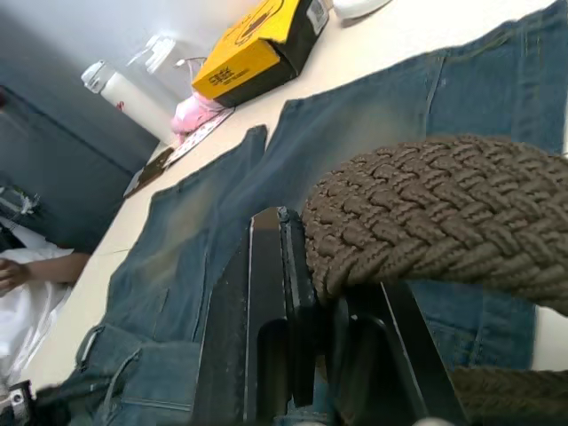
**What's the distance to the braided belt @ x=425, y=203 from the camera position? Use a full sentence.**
The camera's distance to the braided belt @ x=425, y=203 comes out to 6.0 centimetres.

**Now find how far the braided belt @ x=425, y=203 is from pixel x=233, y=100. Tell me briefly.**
Straight-line distance, pixel x=233, y=100 to the braided belt @ x=425, y=203: 57.7 centimetres.

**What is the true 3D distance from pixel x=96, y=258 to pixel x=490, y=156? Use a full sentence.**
The vector from pixel x=96, y=258 to pixel x=490, y=156 has a length of 76.9 centimetres.

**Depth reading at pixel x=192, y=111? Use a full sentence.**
Looking through the camera, pixel x=192, y=111 is about 66.9 centimetres away.

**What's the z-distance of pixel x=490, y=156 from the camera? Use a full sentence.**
Looking through the camera, pixel x=490, y=156 is about 6.2 centimetres away.

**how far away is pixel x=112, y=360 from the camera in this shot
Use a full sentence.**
Looking through the camera, pixel x=112, y=360 is about 35.4 centimetres away.

